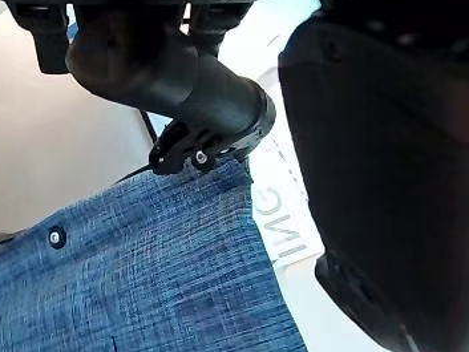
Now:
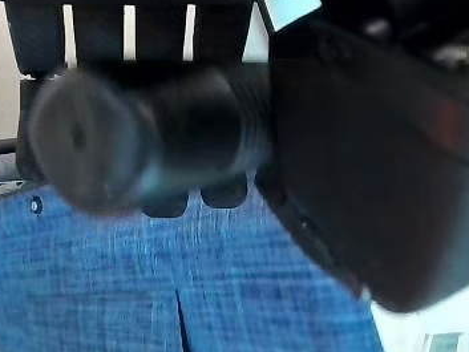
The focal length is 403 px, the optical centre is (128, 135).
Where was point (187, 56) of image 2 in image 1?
hidden
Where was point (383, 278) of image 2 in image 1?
on the gripper
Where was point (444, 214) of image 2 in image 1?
on the gripper
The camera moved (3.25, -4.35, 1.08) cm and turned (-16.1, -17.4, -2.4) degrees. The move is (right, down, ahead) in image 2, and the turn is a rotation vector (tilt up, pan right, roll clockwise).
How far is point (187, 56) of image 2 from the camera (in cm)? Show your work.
Match in image 1: hidden, so can't triangulate
Depth ≈ 11.6 cm
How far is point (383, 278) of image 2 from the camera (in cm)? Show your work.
Match in image 1: it moves with the camera, so can't triangulate
Depth ≈ 7.8 cm
